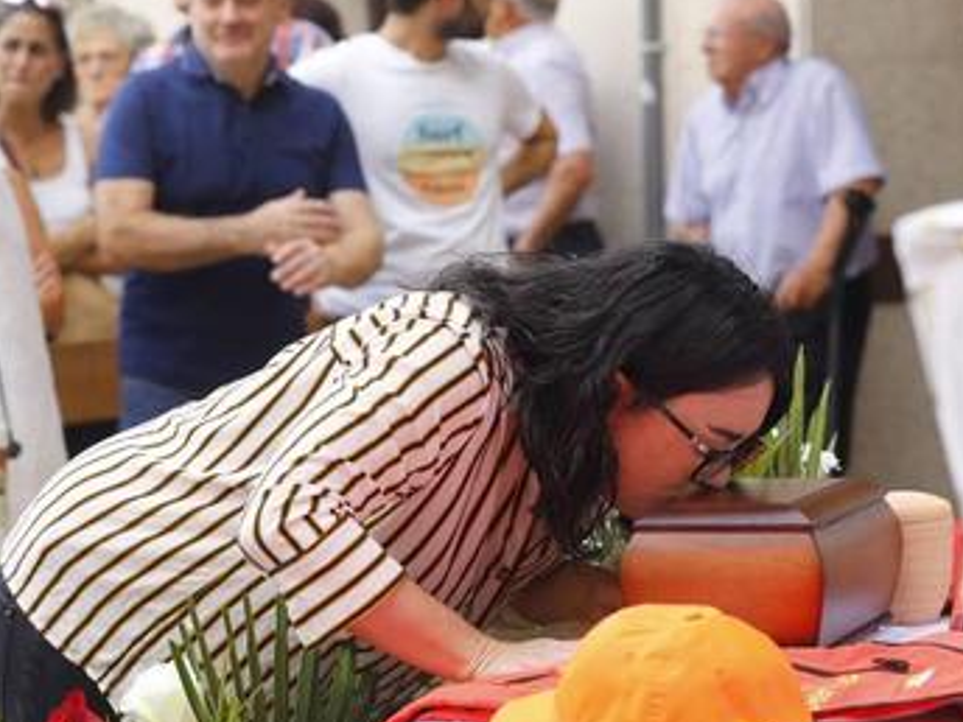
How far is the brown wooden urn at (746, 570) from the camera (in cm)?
311.5
